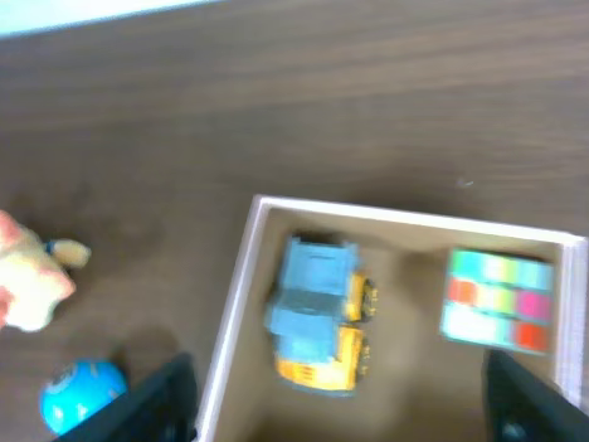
Which one, the multicoloured puzzle cube located at column 499, row 296 or the plush, is farther from the gripper's fingertips? plush
Could the fingertips reach the truck only by traveling more than 30 cm in a straight line? Yes or no? no
